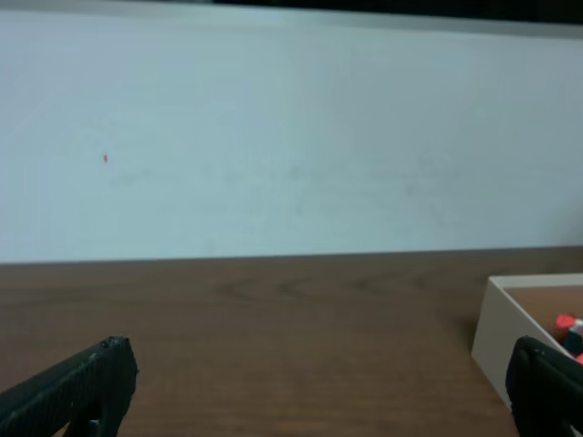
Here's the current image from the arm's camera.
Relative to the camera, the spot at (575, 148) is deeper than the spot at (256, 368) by 20 centimetres.
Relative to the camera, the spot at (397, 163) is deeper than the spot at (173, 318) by 11 centimetres.
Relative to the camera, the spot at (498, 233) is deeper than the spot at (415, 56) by 12 centimetres.
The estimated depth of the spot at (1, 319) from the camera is 50 centimetres.
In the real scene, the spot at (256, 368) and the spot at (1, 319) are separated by 33 centimetres, point to point.
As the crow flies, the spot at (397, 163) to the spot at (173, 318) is 40 centimetres.
